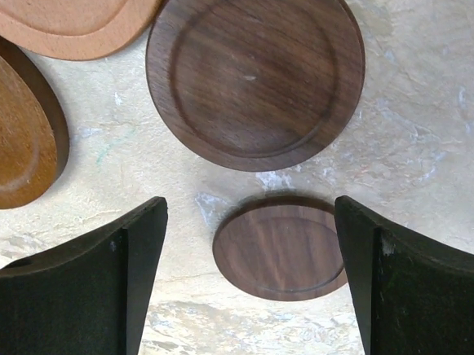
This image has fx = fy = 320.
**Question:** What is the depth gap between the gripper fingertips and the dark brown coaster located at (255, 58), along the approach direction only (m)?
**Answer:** 0.03m

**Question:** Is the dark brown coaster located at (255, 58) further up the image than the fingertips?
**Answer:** yes

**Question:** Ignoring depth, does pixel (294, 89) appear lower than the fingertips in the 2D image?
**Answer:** no

